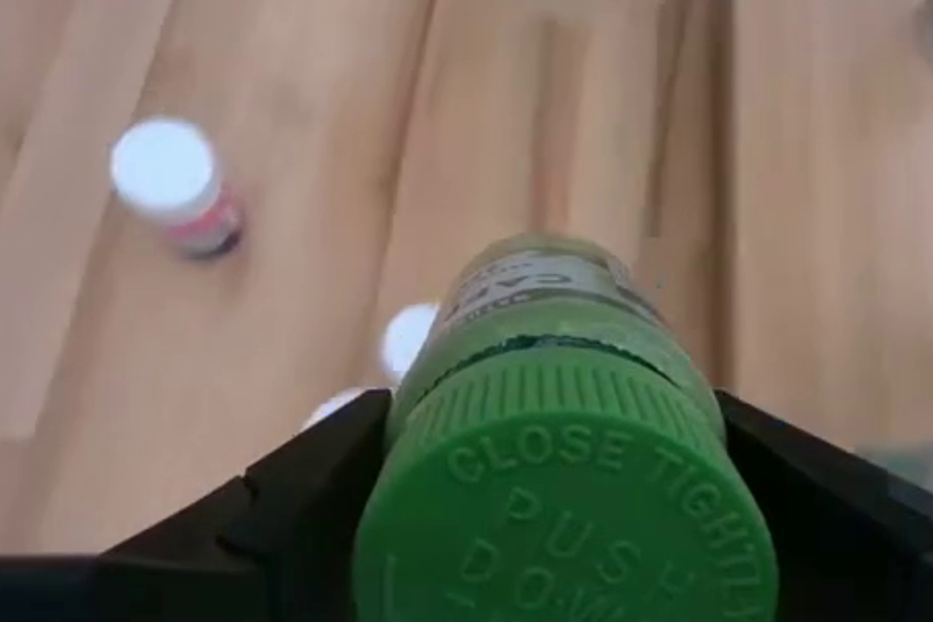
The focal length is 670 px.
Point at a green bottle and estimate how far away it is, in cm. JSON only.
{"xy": [563, 542], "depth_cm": 6.5}
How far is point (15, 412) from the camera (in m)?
0.301
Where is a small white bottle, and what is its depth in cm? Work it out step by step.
Position in the image: (174, 192)
Opposite edges: (133, 208), (219, 170)
Span in the image = sqrt((219 - 133)**2 + (208 - 170)**2) = 94 px
Actual span ~ 3.6 cm
Distance = focal length * actual span / span in the image = 670 * 3.6 / 94 = 25.7 cm
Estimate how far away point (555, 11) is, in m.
0.398
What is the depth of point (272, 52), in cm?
36.2
